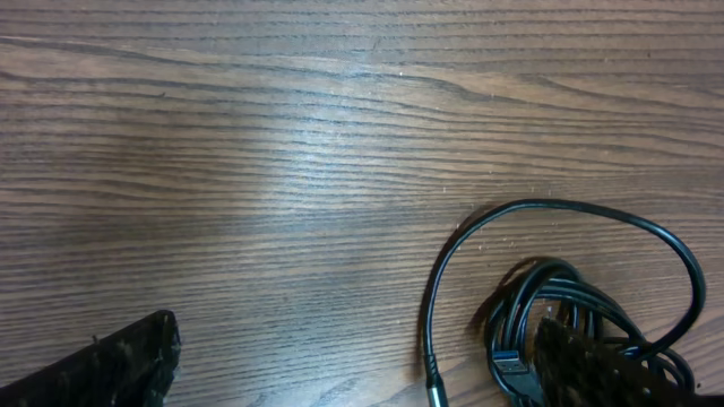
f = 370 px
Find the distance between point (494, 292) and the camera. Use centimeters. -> The depth is 21.9 centimeters.
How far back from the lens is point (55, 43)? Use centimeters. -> It's about 14.4 centimeters away.
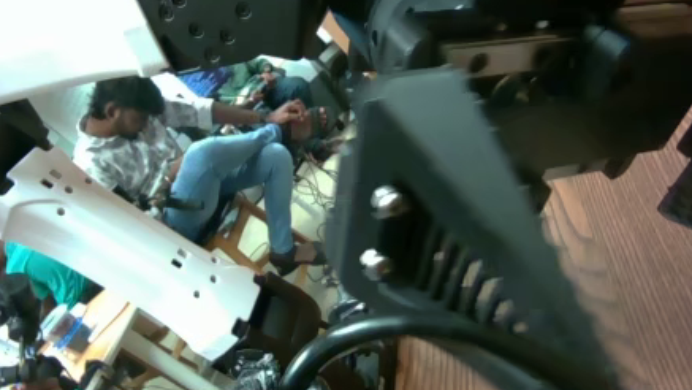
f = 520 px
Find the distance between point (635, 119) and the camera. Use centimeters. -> The depth is 16.2 centimeters.
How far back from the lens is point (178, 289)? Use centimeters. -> It's about 36.3 centimeters away.
